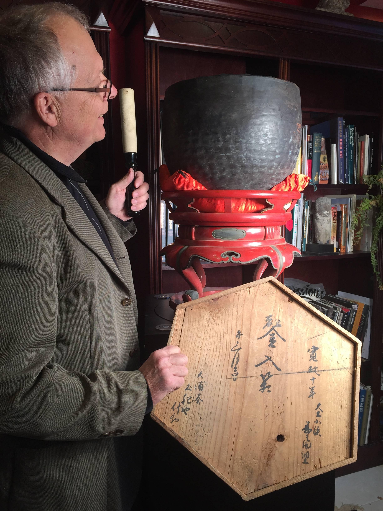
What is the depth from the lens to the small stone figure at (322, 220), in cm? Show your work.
Opposite edges: (323, 196), (323, 243)
Real size across the line of sight ≈ 26.4 cm
Apparent size = 243 − 196 = 47 px
Focal length ≈ 370 px
Depth = focal length × real size / apparent size = 370 × 26.4 / 47 = 207.8 cm
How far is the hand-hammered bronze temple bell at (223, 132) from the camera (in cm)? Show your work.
Opposite edges: (162, 132), (300, 132)
Real size across the line of sight ≈ 34.0 cm
Apparent size = 300 − 162 = 138 px
Depth = focal length × real size / apparent size = 370 × 34.0 / 138 = 91.2 cm
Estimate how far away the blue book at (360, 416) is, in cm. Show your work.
Opposite edges: (363, 385), (358, 444)
Real size across the line of sight ≈ 34.7 cm
Apparent size = √((363 − 358)² + (444 − 385)²) = 59 px
Depth = focal length × real size / apparent size = 370 × 34.7 / 59 = 217.6 cm
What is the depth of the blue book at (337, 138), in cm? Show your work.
Opposite edges: (335, 117), (337, 183)
Real size across the line of sight ≈ 37.1 cm
Apparent size = √((337 − 335)² + (183 − 117)²) = 66 px
Depth = focal length × real size / apparent size = 370 × 37.1 / 66 = 208.0 cm
